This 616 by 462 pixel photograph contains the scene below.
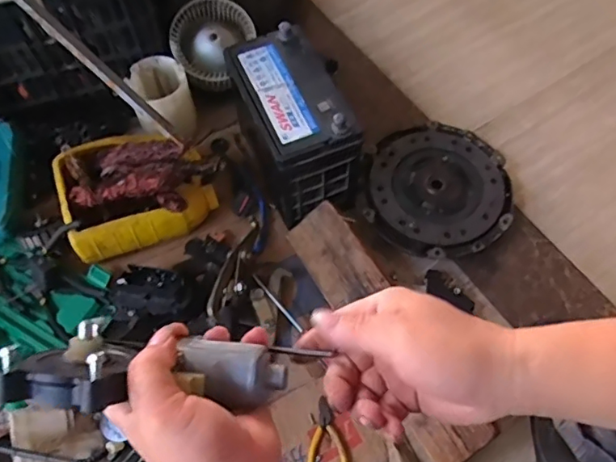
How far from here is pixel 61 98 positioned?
91.8 centimetres

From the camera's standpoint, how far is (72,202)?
0.808m

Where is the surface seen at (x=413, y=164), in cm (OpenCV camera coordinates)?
(17.2, -10.9, 89.5)

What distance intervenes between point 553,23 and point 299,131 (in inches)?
26.96

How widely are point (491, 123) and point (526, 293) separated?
1.044ft

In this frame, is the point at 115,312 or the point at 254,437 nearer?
the point at 254,437

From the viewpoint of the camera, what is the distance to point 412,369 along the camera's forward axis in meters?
0.313

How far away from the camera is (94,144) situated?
844mm

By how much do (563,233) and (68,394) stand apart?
815 millimetres

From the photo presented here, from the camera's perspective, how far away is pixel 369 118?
3.341ft

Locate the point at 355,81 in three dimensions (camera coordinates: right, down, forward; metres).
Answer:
(0.090, -0.285, 1.045)

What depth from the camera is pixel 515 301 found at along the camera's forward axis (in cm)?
84.7

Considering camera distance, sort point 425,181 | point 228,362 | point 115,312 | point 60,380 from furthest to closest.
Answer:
1. point 425,181
2. point 115,312
3. point 228,362
4. point 60,380

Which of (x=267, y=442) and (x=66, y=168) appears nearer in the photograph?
(x=267, y=442)

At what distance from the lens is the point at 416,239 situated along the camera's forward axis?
843 mm

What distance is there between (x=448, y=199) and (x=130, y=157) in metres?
0.495

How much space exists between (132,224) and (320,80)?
34.2 centimetres

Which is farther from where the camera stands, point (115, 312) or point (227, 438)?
point (115, 312)

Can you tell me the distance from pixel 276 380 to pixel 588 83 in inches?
36.78

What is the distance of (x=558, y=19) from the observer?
1.107 m

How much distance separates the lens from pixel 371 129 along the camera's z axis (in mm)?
1015

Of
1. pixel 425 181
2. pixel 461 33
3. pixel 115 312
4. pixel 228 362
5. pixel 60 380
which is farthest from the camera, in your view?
pixel 461 33

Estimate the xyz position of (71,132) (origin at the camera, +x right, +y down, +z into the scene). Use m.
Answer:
(-0.412, -0.173, 0.958)
